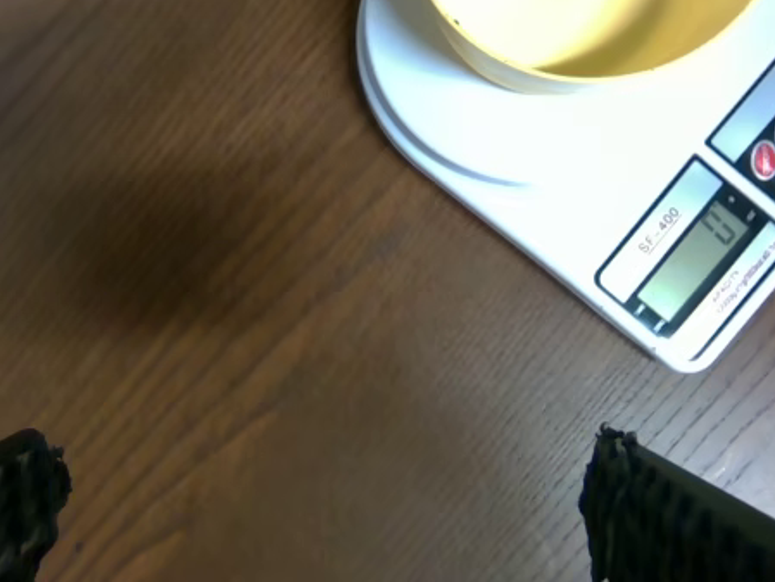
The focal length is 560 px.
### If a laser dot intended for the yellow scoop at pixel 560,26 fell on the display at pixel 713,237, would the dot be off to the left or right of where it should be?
Right.

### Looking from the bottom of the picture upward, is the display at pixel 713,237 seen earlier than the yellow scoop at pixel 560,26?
Yes.

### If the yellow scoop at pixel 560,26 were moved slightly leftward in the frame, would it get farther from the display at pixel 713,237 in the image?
Yes.

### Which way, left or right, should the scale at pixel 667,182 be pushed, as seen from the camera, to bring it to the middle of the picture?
Left.

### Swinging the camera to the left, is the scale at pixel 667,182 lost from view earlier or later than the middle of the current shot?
Earlier.

